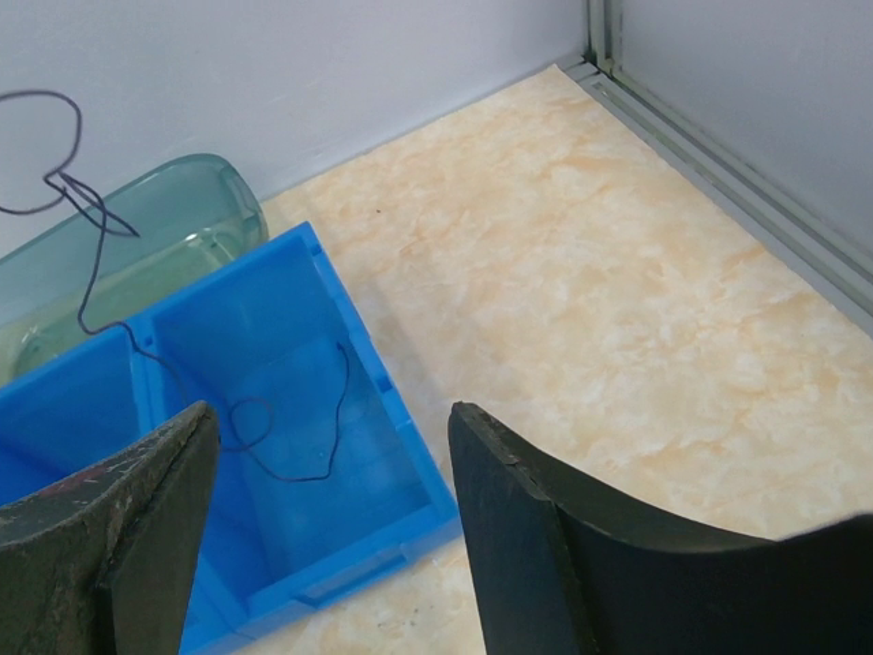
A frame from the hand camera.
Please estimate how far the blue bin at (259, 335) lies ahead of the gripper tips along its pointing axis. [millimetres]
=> 235
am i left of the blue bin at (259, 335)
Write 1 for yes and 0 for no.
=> 0
